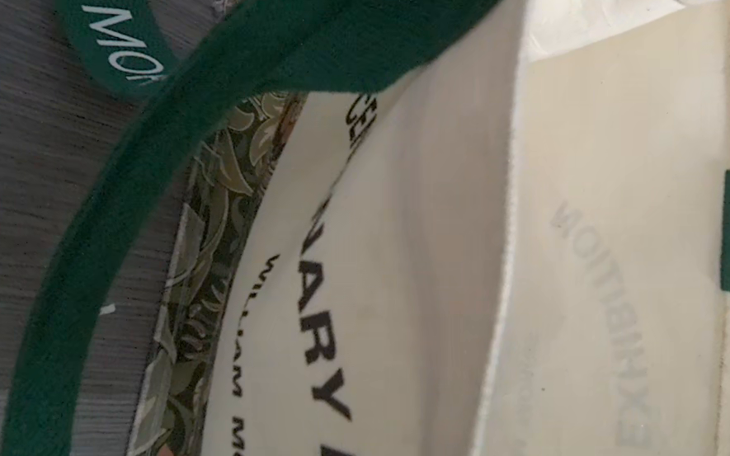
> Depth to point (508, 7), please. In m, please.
Depth: 0.085 m.
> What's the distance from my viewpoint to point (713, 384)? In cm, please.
18.9 cm, roughly.
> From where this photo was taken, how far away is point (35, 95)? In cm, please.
Close to 22.8 cm.
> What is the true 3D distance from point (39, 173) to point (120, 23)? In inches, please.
Around 2.6 in, point to point.
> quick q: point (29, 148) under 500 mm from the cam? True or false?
True.
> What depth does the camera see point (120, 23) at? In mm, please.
Maybe 244 mm.
